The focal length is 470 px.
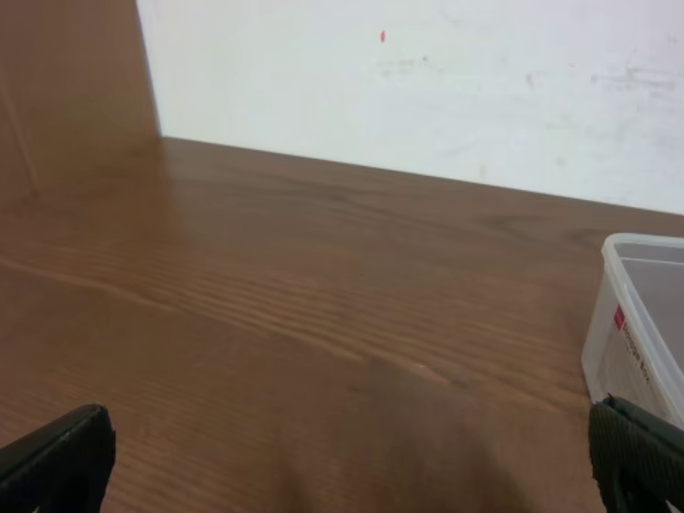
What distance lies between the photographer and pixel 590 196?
21.82 inches

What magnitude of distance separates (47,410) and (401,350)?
23.4 cm

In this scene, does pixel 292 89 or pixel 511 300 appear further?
pixel 292 89

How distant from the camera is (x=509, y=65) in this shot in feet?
1.677

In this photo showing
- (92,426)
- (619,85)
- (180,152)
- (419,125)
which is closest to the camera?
(92,426)

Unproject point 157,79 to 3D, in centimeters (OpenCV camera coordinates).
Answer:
(-26.8, -25.8, 68.8)

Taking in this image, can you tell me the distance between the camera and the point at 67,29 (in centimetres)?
56.5

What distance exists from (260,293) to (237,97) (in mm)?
369

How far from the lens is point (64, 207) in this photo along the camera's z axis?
1.730ft

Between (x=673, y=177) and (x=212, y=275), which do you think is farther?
(x=673, y=177)

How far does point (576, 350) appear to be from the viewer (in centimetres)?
34.1

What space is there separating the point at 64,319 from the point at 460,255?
0.346m

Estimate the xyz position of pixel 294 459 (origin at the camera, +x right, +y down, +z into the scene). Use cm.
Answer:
(-2.7, 11.7, 26.7)

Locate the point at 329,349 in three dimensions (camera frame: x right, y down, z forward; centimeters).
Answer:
(-0.9, 6.8, 34.3)

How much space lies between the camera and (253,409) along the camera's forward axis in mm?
297

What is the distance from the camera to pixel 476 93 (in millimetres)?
540

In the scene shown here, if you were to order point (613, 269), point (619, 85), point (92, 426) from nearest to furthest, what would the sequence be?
point (92, 426), point (613, 269), point (619, 85)

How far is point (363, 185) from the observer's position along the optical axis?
0.589m

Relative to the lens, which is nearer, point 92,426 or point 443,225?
point 92,426

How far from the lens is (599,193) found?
549mm

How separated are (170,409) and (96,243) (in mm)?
241

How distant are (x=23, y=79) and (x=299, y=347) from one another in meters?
0.456

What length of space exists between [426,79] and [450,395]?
15.48 inches
